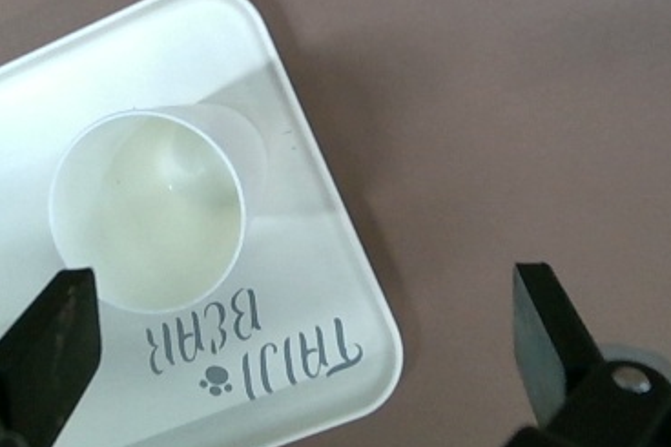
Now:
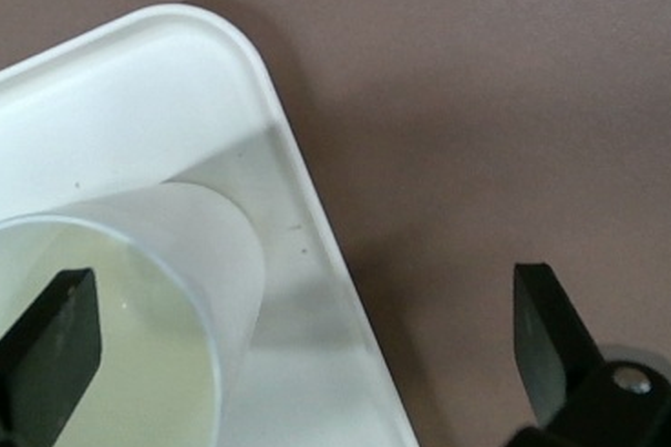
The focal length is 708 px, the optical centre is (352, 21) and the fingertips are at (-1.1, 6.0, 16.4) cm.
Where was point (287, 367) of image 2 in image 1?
[284, 227]
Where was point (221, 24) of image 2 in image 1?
out of view
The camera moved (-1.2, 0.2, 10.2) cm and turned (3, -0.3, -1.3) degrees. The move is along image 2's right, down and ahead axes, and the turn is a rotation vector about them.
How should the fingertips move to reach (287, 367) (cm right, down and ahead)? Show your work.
Same point in image 1: (284, 227)
Lens distortion: small
Without the rotation = (284, 227) rotated by (-3, 0.3, 1.3) degrees = (281, 266)
Parallax in y = 266 − 367 = -101 px
Pixels from centre = 266 − 21 = 245 px
Depth = (focal length × move down − pixels from centre × move ahead) ÷ parallax = (708 × 0.2 − 245 × 10.2) ÷ (-101) = (141.6 − 2499) ÷ (-101) = -2357.4 ÷ (-101) = 23.3 cm
Right of the camera = (x − centre x) × depth ÷ focal length = (287 − 352) × 23.3 ÷ 708 = -2.1 cm
Down from the camera = (y − centre y) × depth ÷ focal length = (367 − 21) × 23.3 ÷ 708 = 11.4 cm
From the fingertips = (right, down, depth) − fingertips = (-2.1, 11.4, 23.3) − (-1.1, 6.0, 16.4) = (-1.0, 5.4, 6.9) cm
If I closed now, would that point be between the fingertips? no
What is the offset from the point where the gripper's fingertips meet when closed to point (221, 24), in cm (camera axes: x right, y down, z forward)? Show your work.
Same point in image 1: out of view, so can't triangulate
Depth by eye ≈ 22.8 cm
Right of the camera = (x − centre x) × depth ÷ focal length = (221 − 352) × 22.8 ÷ 708 = -4.2 cm
Down from the camera = (y − centre y) × depth ÷ focal length = (24 − 21) × 22.8 ÷ 708 = 0.1 cm
From the fingertips = (right, down, depth) − fingertips = (-4.2, 0.1, 22.8) − (-1.1, 6.0, 16.4) = (-3.1, -5.9, 6.4) cm
If I closed now, would that point be between the fingertips? no
